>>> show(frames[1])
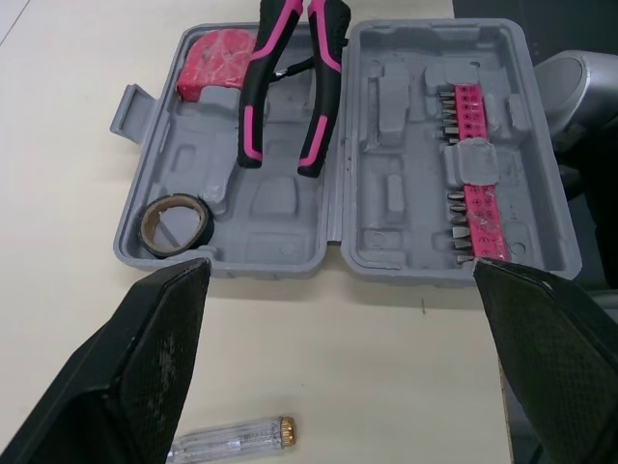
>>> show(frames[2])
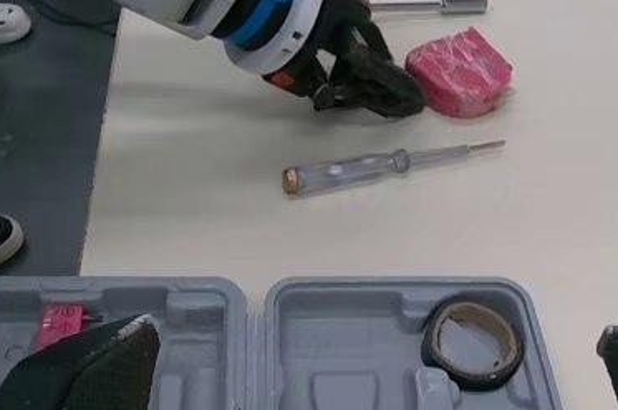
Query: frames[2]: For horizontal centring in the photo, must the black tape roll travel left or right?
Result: left
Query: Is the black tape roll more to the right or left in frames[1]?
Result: left
